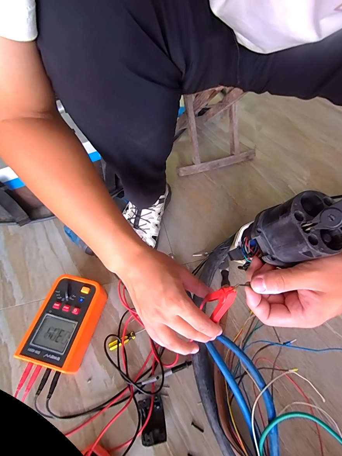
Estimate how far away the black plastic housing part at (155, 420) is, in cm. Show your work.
Opposite edges: (149, 396), (153, 445)
True span ≈ 8.2 cm
Span in pixels = √((153 - 149)² + (445 - 396)²) = 49 px
Focal length ≈ 220 px
Depth = focal length × true span / span in pixels = 220 × 8.2 / 49 = 36.8 cm
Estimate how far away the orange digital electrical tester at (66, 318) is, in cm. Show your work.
Opposite edges: (81, 277), (45, 367)
True span ≈ 19.2 cm
Span in pixels = √((81 - 45)² + (367 - 277)²) = 97 px
Depth = focal length × true span / span in pixels = 220 × 19.2 / 97 = 43.5 cm
